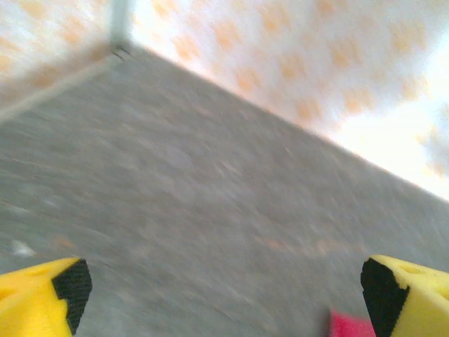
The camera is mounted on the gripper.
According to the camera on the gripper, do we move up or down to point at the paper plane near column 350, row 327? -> Down
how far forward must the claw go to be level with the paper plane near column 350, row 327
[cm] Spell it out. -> Twelve centimetres
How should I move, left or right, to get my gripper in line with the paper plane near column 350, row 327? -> Right
